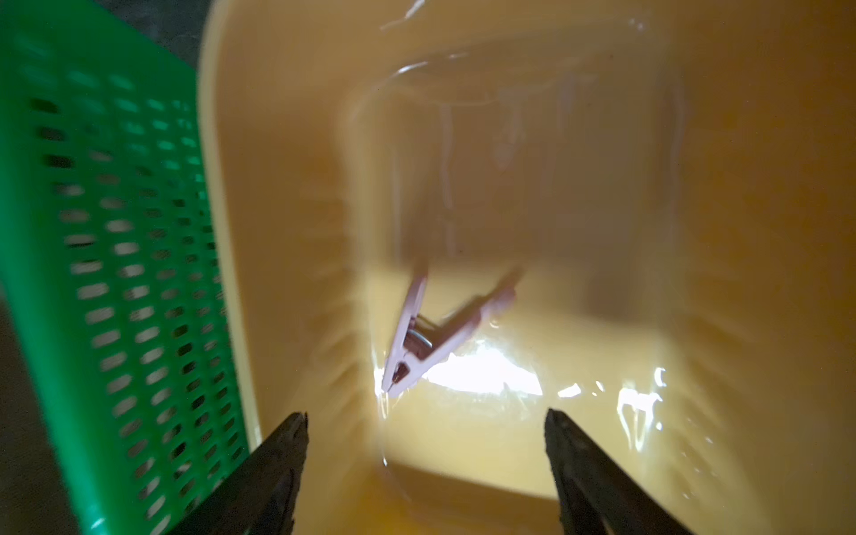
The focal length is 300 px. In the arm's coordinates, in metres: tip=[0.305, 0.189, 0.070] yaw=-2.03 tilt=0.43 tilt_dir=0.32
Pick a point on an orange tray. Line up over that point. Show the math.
Orange tray: at (286, 231)
Where the gripper would land: (459, 353)
Gap right in the picture ≈ -0.058 m
Gap up in the picture ≈ 0.056 m
Picture right, in the arm's axes = (cos(yaw), sin(yaw)) = (cos(-2.03), sin(-2.03)) = (-0.443, -0.896)
Picture up, in the arm's axes = (-sin(yaw), cos(yaw)) = (0.896, -0.443)
Move = gap right × picture right + gap up × picture up = -0.058 × (-0.443, -0.896) + 0.056 × (0.896, -0.443) = (0.076, 0.027) m
New position = tip + move = (0.305, 0.189) + (0.076, 0.027) = (0.381, 0.216) m
Distance to move = √(0.076² + 0.027²) = 0.081 m
Already lined up (within 0.02 m)? 0.081 ≥ 0.02, so no
